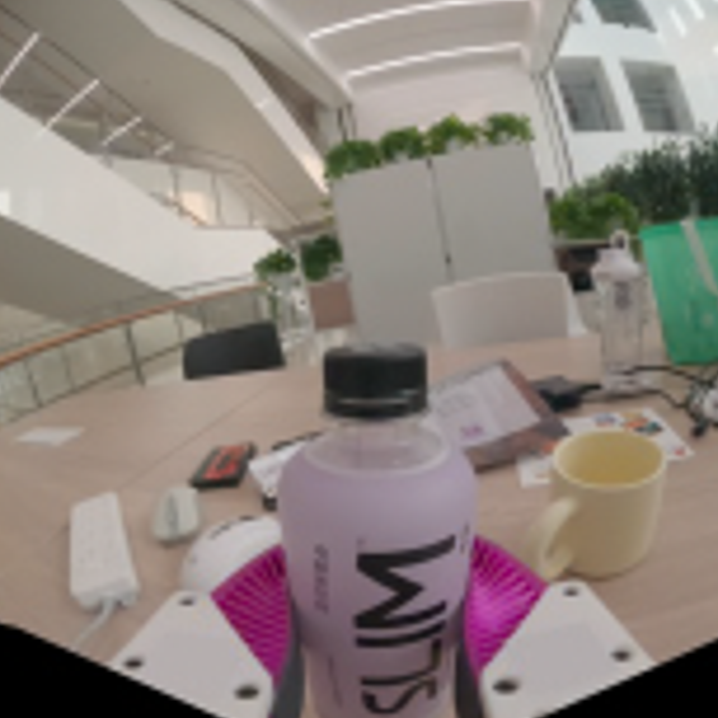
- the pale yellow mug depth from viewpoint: 217 millimeters
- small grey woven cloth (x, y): Not in view
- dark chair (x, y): <232, 349>
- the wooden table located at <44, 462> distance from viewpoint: 765 millimeters
